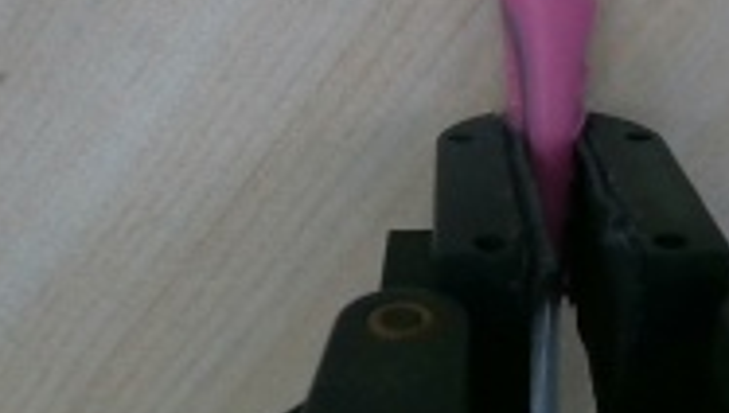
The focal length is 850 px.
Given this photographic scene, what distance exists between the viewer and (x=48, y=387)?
132 millimetres

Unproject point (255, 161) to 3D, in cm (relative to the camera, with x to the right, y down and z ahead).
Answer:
(-1.4, -0.6, 11.7)

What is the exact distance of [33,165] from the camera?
123 millimetres

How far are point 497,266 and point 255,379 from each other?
6.2 centimetres

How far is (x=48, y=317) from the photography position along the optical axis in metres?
0.129

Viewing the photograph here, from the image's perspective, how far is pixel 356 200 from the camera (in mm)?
117

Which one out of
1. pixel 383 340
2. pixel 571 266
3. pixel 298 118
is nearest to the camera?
pixel 383 340

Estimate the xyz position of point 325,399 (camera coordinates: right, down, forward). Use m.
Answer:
(-0.003, 0.014, 0.064)

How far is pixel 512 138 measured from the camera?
3.56 inches

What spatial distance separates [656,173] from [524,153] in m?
0.015

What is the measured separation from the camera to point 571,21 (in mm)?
89

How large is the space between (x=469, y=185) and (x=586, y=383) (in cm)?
3.3

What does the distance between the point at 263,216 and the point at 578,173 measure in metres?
0.048

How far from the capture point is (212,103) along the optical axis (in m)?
0.116

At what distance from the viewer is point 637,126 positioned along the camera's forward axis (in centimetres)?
9.5

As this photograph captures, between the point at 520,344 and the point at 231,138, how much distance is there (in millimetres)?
57

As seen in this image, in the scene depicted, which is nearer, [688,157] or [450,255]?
[450,255]

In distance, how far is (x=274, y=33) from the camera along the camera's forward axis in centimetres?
11.2

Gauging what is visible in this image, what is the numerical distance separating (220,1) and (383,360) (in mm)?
63

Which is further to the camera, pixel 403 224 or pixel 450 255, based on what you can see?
pixel 403 224

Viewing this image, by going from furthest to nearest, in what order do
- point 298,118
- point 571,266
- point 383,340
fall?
point 298,118 → point 571,266 → point 383,340

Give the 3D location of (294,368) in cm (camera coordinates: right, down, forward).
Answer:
(-0.9, 2.3, 12.4)
